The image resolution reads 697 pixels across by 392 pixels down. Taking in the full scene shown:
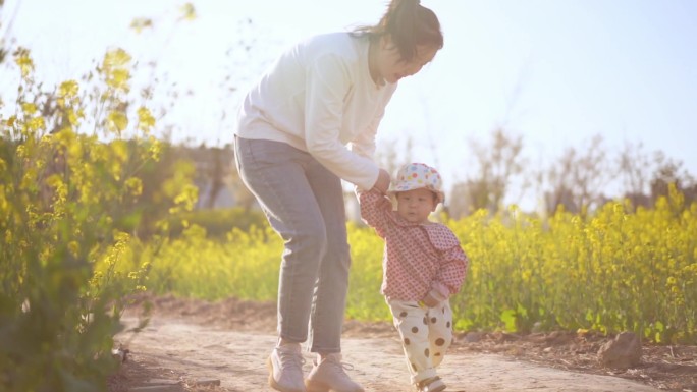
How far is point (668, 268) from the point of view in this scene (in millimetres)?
6176

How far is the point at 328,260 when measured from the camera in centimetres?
401

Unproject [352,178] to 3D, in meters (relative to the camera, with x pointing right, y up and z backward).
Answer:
(0.02, 0.07, -3.91)

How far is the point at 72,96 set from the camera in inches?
180

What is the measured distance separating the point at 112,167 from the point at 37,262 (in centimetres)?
78

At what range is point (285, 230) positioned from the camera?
380 centimetres

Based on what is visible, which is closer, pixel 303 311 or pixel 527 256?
pixel 303 311

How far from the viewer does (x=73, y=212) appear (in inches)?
140

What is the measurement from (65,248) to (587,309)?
16.0ft

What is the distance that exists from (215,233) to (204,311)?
36.6 ft

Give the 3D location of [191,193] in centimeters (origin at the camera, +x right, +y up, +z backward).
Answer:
(-97, 1, -568)

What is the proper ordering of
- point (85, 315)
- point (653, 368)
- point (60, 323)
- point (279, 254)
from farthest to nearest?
point (279, 254) → point (653, 368) → point (85, 315) → point (60, 323)

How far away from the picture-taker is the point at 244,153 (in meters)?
3.94

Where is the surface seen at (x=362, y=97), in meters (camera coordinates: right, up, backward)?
(0.06, 0.42, -3.95)

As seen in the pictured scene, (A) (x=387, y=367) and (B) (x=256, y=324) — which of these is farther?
(B) (x=256, y=324)

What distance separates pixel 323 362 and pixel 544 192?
720 inches

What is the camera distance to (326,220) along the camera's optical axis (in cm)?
399

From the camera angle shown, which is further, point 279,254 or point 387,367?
point 279,254

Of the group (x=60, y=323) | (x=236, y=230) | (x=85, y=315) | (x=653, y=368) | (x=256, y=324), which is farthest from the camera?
(x=236, y=230)

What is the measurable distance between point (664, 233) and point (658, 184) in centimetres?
859

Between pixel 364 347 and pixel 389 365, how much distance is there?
906mm

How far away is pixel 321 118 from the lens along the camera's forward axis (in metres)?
3.72

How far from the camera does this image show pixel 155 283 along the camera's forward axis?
393 inches
